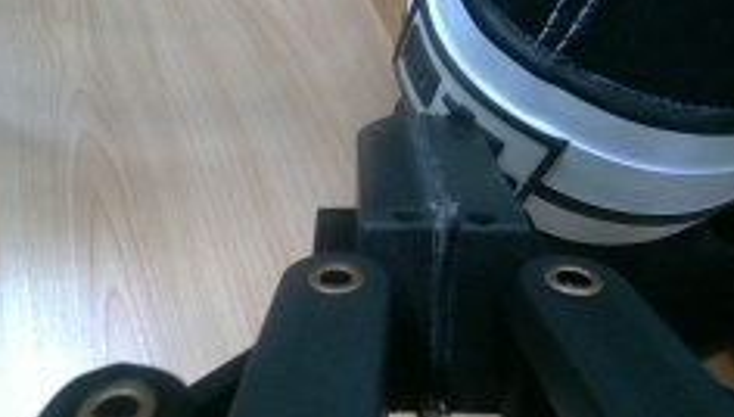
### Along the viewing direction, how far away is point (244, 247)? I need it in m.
Approximately 0.322 m

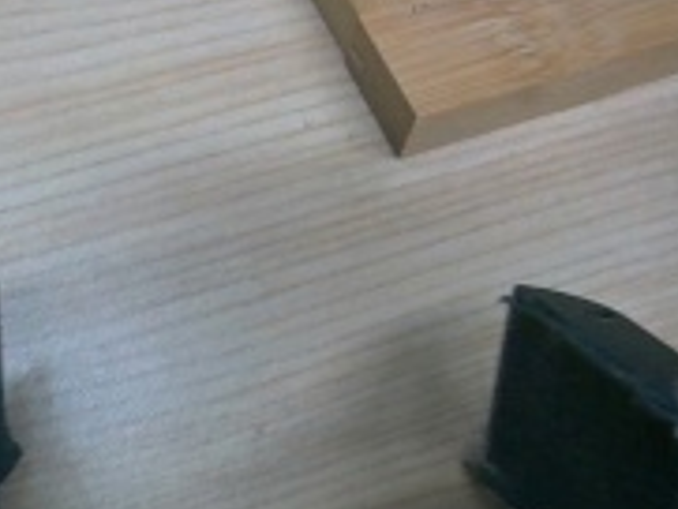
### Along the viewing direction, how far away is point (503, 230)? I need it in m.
Approximately 0.127 m

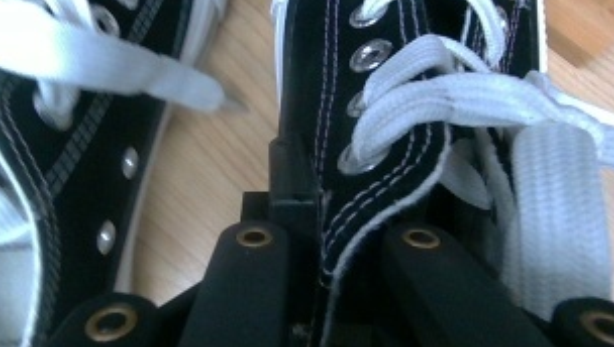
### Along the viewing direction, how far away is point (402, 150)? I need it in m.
Approximately 0.087 m

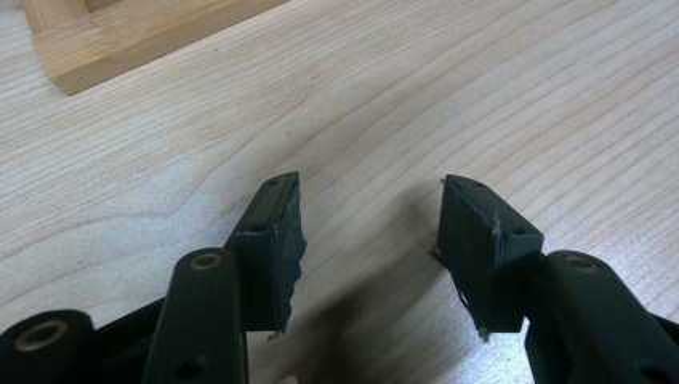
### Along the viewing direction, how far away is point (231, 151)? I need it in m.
Approximately 0.118 m

